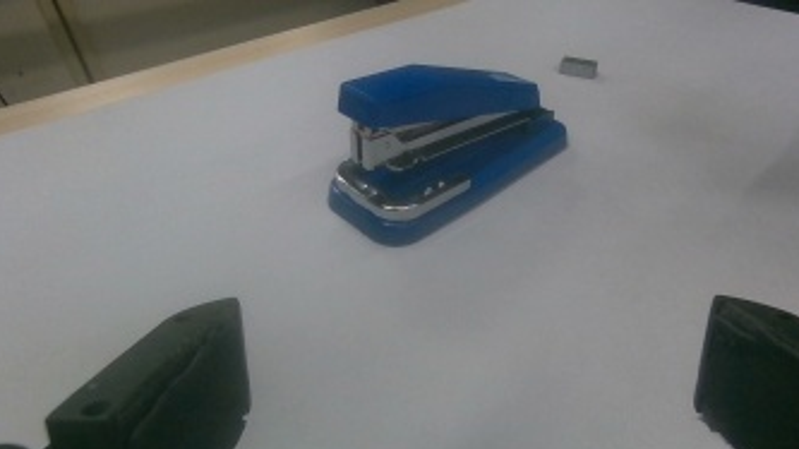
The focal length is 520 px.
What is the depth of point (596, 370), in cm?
18.3
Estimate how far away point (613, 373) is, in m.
0.18
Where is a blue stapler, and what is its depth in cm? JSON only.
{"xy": [454, 128], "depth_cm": 24.7}
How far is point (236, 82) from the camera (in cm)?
35.5
